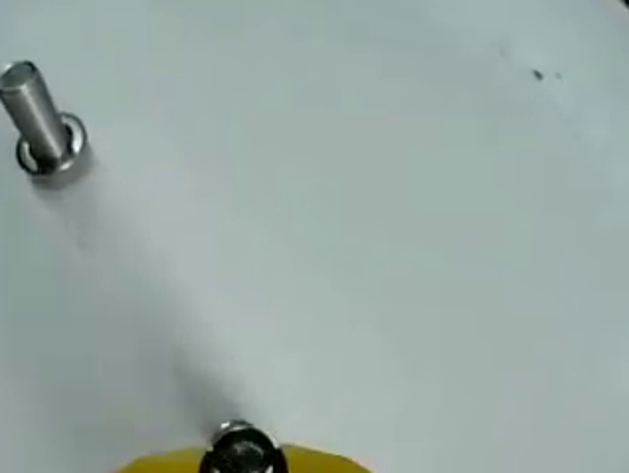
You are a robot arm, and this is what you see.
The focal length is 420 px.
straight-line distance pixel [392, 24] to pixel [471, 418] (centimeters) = 26
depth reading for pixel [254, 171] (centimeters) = 20
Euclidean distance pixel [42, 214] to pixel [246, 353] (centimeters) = 11
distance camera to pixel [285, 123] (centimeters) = 22
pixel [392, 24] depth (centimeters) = 28
